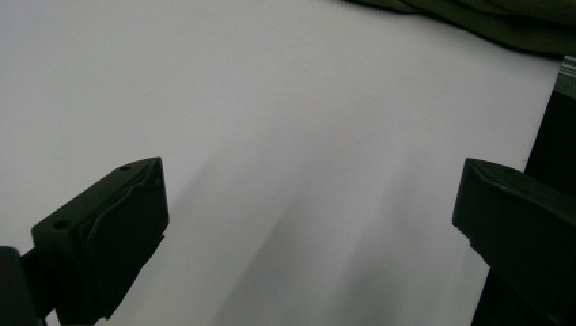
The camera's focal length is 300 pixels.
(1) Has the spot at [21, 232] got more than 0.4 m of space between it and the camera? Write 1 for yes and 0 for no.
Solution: 0
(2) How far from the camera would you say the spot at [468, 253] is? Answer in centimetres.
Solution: 13.1 cm
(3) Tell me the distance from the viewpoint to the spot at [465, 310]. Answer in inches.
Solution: 4.8 in
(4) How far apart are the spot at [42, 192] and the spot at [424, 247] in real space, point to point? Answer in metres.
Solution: 0.196 m
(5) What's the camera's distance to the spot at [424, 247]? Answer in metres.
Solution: 0.133 m
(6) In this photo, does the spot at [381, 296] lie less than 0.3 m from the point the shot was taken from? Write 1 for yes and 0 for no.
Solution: 1
